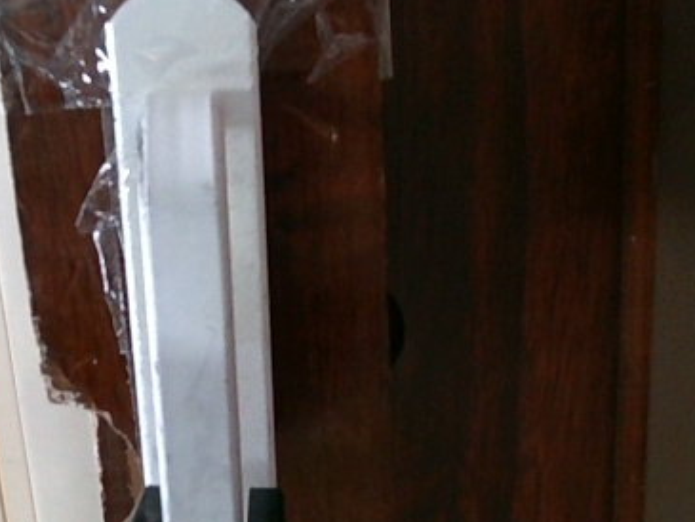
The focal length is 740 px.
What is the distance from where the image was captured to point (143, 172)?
122mm

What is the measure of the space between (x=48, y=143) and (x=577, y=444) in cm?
23.4

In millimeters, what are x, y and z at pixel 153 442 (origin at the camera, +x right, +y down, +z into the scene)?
(-37, 35, 138)

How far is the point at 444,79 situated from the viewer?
26.0 centimetres

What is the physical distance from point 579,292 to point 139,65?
20.7 cm

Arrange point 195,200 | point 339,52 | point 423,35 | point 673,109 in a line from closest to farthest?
1. point 195,200
2. point 339,52
3. point 423,35
4. point 673,109

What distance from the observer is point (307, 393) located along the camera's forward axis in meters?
0.166

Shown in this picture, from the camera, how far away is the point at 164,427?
0.128 m

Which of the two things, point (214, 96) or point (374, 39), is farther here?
point (374, 39)

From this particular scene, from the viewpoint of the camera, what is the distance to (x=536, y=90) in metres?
0.267

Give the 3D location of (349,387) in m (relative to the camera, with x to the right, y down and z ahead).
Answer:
(0.000, 0.029, 0.168)

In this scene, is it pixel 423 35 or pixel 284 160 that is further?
pixel 423 35

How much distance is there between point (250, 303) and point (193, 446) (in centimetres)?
2.7

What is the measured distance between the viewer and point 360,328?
166mm

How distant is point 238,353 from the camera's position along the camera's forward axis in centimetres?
13.2

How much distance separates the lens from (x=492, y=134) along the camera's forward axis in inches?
10.50

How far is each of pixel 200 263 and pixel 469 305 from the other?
6.68 inches

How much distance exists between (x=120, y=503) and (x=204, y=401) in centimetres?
9.8

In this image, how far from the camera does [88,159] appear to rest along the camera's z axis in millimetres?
147

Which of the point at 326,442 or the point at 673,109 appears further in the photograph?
the point at 673,109

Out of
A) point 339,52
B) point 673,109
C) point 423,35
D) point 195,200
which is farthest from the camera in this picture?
point 673,109

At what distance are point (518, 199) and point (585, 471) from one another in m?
0.113

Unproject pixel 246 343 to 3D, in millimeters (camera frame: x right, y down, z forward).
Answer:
(-18, 15, 132)
